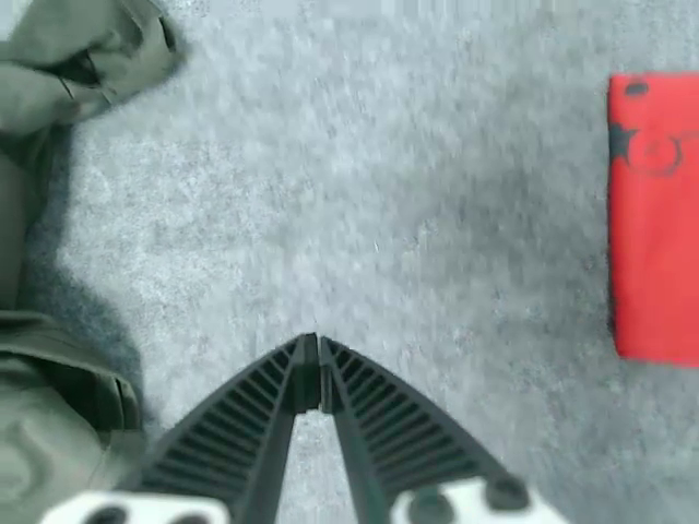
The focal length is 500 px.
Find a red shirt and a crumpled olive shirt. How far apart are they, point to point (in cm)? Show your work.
Red shirt: pixel (655, 218), depth ≈ 21.2 cm
Crumpled olive shirt: pixel (66, 56), depth ≈ 22.5 cm
Offset in the image plane ≈ 26.8 cm
Depth offset = 22.5 - 21.2 = 1.3 cm
Total distance = √(offset in the image plane² + depth offset²) = √(26.8² + 1.3²) = 26.8 cm
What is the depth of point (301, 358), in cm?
12.1
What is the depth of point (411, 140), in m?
0.23
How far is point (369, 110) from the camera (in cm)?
23.3
